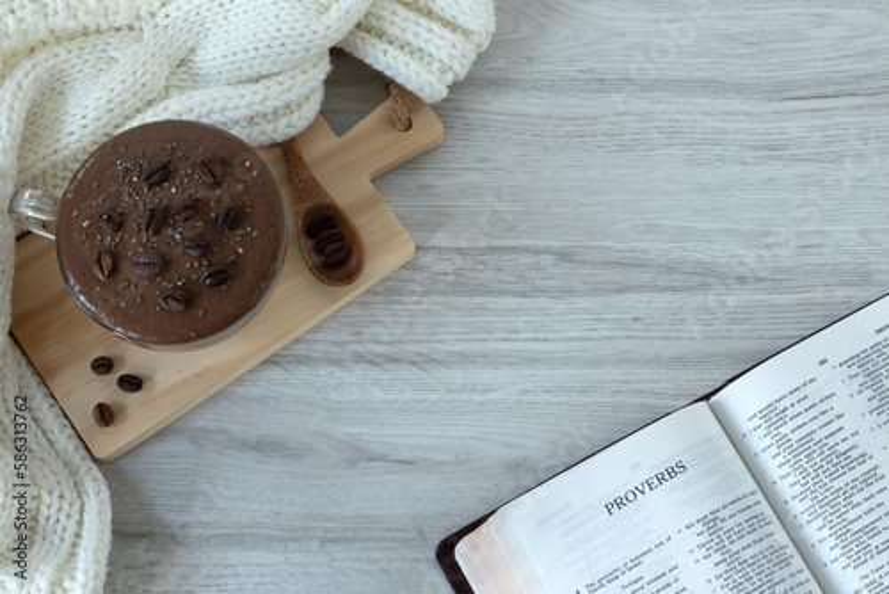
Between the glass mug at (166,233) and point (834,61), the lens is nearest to the glass mug at (166,233).
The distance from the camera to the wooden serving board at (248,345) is 644 mm.
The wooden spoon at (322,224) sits 647 mm from the camera.
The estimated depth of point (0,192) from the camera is 608 mm.
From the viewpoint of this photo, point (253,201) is 591 mm away.
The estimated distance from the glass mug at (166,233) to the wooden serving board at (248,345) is 84 mm.
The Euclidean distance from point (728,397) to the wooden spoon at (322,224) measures 205 mm.
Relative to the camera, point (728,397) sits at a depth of 643 mm.
